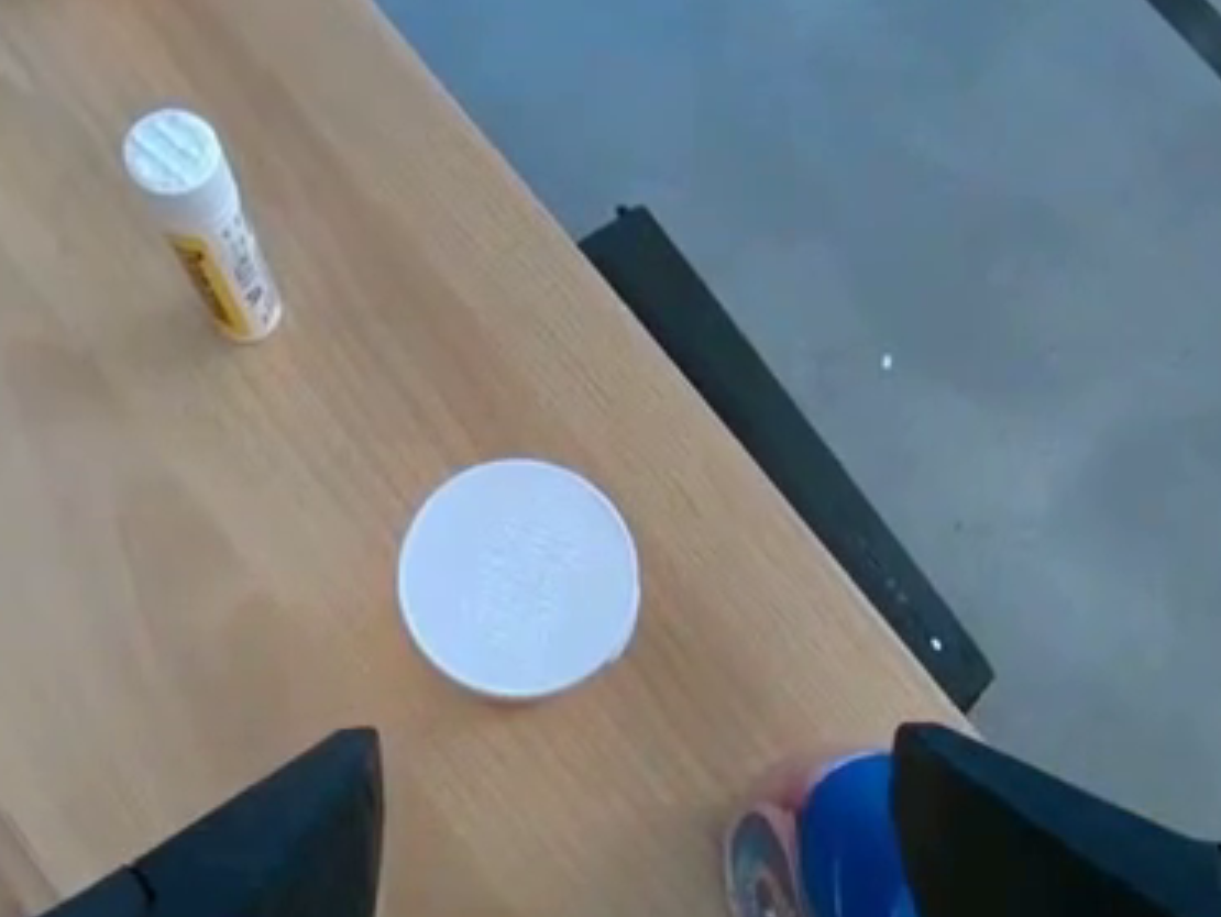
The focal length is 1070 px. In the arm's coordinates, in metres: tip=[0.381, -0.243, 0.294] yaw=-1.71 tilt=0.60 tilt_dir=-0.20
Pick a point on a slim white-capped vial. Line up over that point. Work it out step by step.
Slim white-capped vial: at (176, 159)
Where the gripper would land: (566, 814)
Error right in the picture ≈ -0.079 m
Error up in the picture ≈ 0.119 m
Picture right, in the arm's axes = (cos(yaw), sin(yaw)) = (cos(-1.71), sin(-1.71)) = (-0.139, -0.990)
Picture up, in the arm's axes = (-sin(yaw), cos(yaw)) = (0.990, -0.139)
Move = error right · picture right + error up · picture up = -0.079 · (-0.139, -0.990) + 0.119 · (0.990, -0.139) = (0.129, 0.062) m
New position = tip + move = (0.381, -0.243) + (0.129, 0.062) = (0.510, -0.181) m
Length of the move = √(0.129² + 0.062²) = 0.143 m
Lined up before the move (within 0.02 m)? 0.143 ≥ 0.02, so no
